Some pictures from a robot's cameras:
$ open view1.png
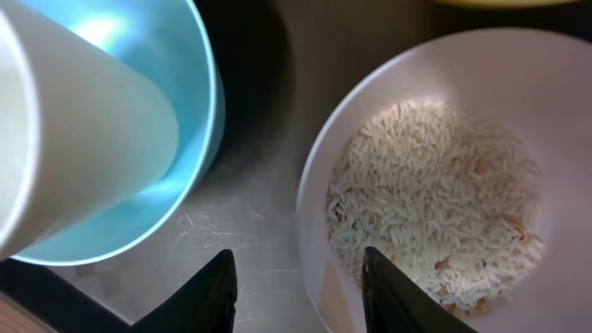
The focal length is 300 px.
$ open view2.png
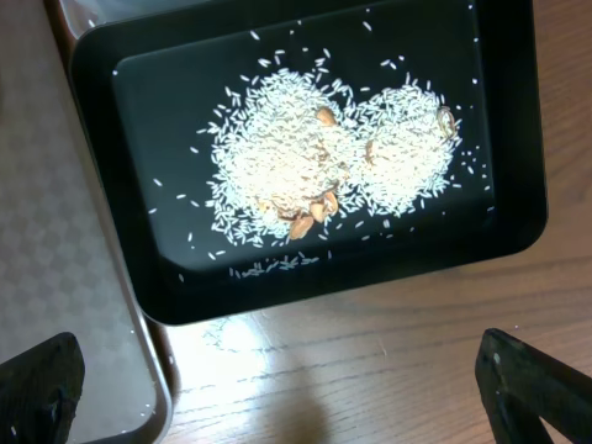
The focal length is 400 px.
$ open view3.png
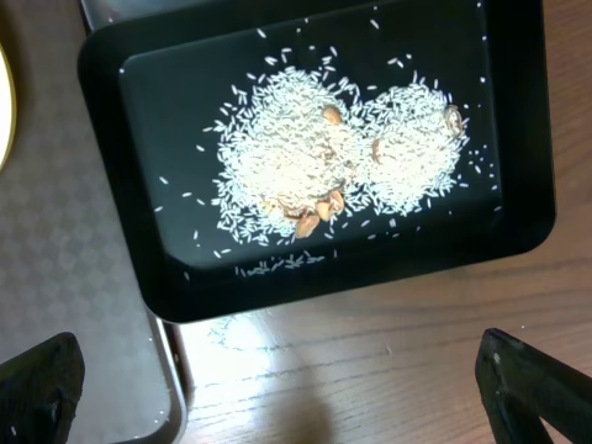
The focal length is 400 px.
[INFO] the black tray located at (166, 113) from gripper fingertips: 22.0 cm
